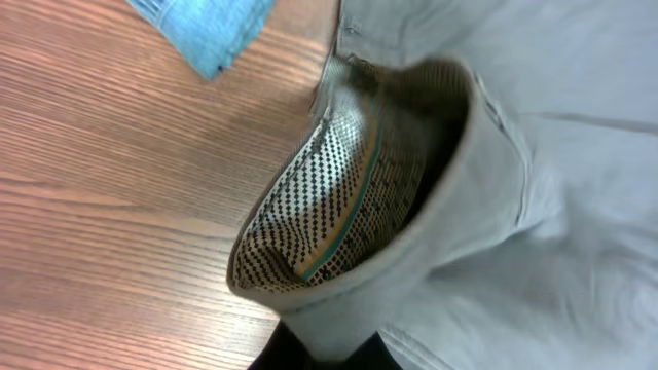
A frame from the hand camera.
(1) Range to the point at (482, 144)? Tell me briefly.
Solution: Estimated at 11.0 inches.
(2) Range to the point at (614, 34)? Tell me briefly.
Solution: Estimated at 10.5 inches.
(3) Range to the point at (230, 50)? Tell me briefly.
Solution: Estimated at 8.5 inches.
